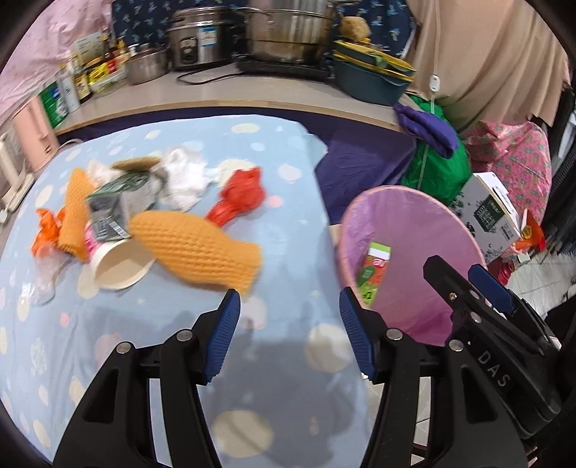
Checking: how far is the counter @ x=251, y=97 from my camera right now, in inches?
Close to 16.5 inches.
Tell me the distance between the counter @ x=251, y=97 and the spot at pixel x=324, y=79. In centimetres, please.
approx 30.6 centimetres
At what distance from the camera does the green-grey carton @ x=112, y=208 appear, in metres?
Around 0.152 metres.
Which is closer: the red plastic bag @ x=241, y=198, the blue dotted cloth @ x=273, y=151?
Looks like the red plastic bag.
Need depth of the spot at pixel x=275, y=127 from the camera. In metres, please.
Maybe 0.397 metres.
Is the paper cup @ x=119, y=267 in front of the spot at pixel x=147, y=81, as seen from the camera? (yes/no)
Yes
